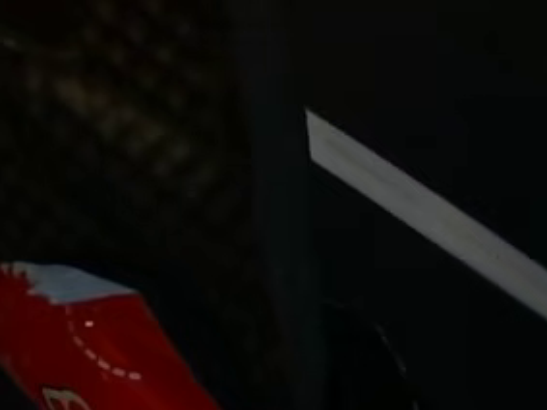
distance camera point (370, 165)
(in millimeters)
645 millimeters
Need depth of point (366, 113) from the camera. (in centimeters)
64.8 centimeters
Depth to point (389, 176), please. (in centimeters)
64.6 centimeters
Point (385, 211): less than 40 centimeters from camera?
no
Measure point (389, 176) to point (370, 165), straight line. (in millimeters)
18 millimeters
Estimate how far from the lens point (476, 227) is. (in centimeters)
65.0 centimeters
